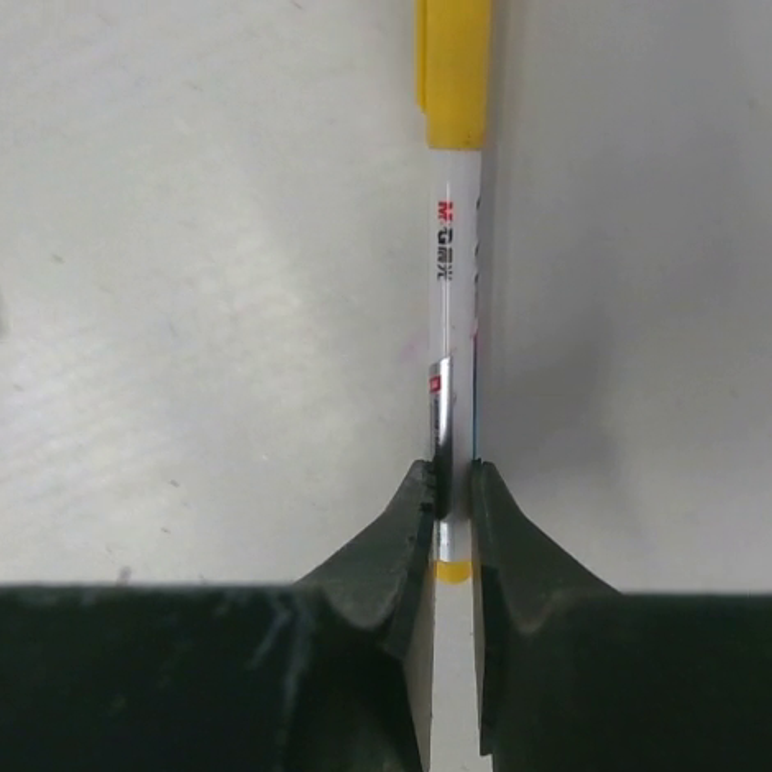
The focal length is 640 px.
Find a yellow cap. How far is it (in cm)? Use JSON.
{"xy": [450, 25], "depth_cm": 11.0}
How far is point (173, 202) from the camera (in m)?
0.131
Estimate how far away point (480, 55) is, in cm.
11.2
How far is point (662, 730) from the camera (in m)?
0.030
